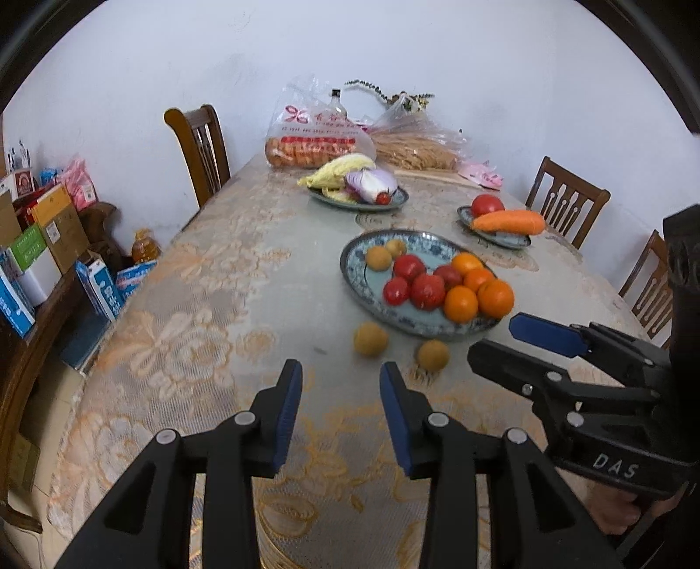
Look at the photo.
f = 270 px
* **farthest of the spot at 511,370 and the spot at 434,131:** the spot at 434,131
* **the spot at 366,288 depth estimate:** 9.8 in
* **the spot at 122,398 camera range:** 5.6 in
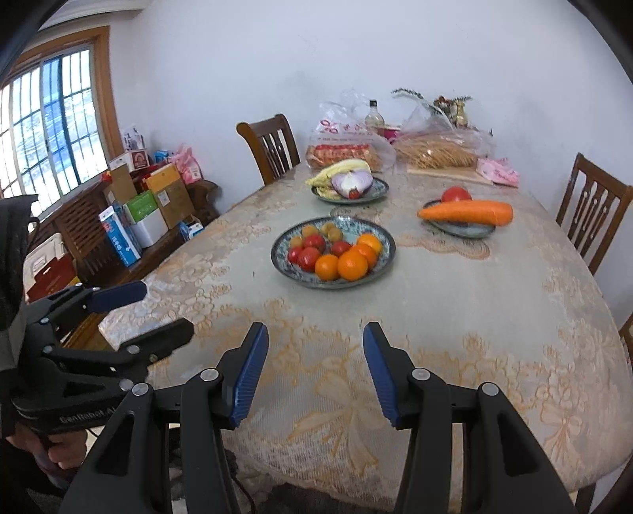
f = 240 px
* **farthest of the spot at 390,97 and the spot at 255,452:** the spot at 390,97
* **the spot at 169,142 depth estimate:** 60.8 in
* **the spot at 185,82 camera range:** 47.2 in
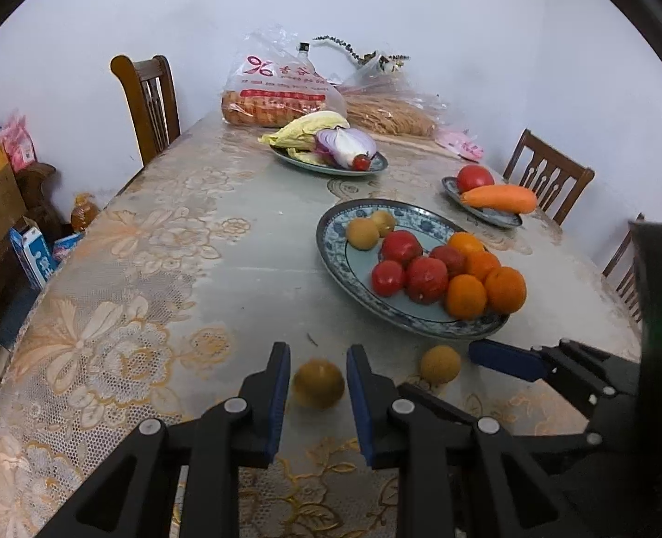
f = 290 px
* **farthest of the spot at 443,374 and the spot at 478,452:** the spot at 443,374
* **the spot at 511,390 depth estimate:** 6.2 in
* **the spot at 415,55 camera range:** 37.4 in
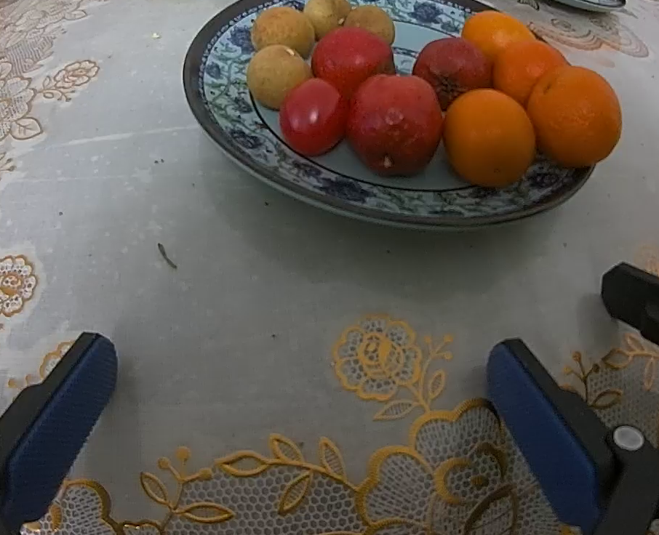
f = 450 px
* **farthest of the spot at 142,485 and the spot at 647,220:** the spot at 647,220
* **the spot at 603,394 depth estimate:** 4.6 in
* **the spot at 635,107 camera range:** 7.9 in
